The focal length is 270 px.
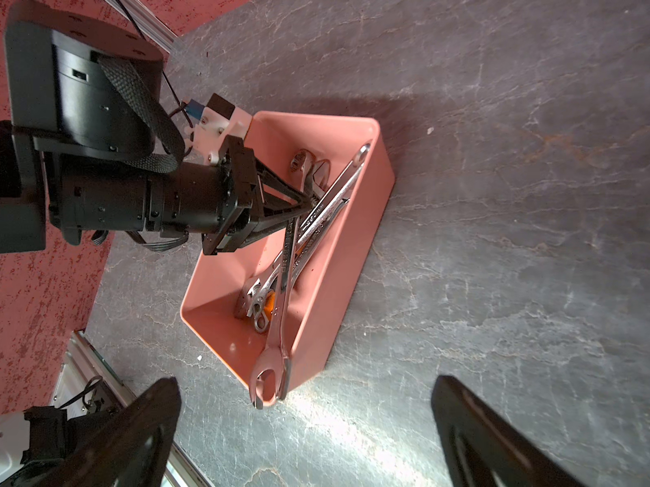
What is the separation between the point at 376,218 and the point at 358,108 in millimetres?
143

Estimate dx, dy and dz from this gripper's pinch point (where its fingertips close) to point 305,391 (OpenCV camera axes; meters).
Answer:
(-0.015, 0.099, 0.202)

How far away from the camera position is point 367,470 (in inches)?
9.97

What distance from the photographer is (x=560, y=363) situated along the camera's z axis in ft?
0.68

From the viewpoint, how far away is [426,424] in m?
0.24

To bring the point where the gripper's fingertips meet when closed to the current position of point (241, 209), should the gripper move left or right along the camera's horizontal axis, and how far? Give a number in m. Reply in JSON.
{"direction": "left", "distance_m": 0.059}

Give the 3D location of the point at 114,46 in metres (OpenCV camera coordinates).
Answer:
(-0.115, -0.100, 0.138)

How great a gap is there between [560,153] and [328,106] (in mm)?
246

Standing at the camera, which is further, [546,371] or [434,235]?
[434,235]

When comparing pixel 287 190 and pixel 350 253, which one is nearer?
pixel 350 253

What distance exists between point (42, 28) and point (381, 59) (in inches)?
12.49

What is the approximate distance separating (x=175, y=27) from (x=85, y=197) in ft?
2.37

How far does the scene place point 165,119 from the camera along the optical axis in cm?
16.8

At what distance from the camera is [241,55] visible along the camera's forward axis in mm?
493

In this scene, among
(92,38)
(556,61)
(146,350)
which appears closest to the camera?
(92,38)

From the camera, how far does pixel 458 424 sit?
86 millimetres

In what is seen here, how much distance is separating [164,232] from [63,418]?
1.303 feet

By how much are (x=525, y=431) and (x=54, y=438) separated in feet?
1.78

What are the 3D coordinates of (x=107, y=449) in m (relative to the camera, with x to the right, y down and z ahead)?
(-0.051, 0.045, 0.060)

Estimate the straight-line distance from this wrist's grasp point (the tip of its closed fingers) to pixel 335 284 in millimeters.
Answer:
149

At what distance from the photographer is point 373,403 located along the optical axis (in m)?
0.26

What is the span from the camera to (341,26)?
0.38 metres

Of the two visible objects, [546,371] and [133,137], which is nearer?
[133,137]

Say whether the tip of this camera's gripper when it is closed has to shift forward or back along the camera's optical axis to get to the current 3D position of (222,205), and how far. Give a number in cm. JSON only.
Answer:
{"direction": "forward", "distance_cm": 12.7}

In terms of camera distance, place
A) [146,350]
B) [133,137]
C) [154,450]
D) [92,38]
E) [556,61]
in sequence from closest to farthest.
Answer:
[154,450] < [92,38] < [133,137] < [556,61] < [146,350]

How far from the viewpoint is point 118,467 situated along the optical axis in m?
0.06

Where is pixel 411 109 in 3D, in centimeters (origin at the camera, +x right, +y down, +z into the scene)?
(9.2, -13.6, 30.3)
